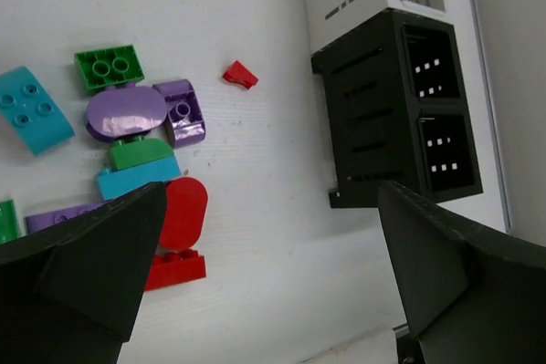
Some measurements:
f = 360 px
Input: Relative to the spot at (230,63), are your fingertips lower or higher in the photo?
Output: Lower.
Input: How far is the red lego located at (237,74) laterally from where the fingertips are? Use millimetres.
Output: left by 41
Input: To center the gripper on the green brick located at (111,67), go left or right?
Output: left
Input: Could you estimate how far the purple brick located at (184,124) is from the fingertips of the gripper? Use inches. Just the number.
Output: 8.1
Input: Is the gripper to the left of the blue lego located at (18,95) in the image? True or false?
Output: False.
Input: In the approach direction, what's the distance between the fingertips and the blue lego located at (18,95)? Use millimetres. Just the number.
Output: 105
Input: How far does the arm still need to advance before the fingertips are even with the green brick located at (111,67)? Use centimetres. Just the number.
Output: 16.4
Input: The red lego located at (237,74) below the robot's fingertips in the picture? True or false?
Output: False.
